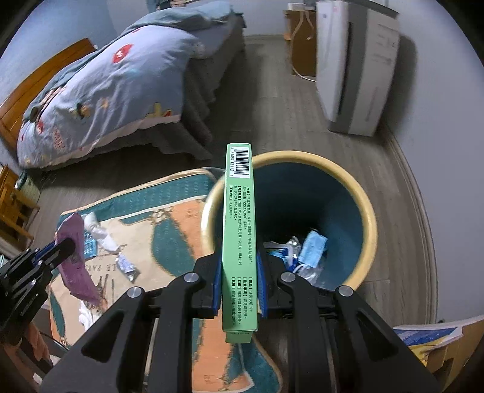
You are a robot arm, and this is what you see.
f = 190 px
Scanning the image from right to left, is the blue face mask passed before the small silver packet at [127, 266]?

yes

If this photo is mirrored horizontally, which side of the small silver packet at [127, 266] will the blue face mask be on, right or left?

left

For the slowest grab of the trash bin at [367, 211], should the gripper parked at the right or left edge of the picture be used?

left

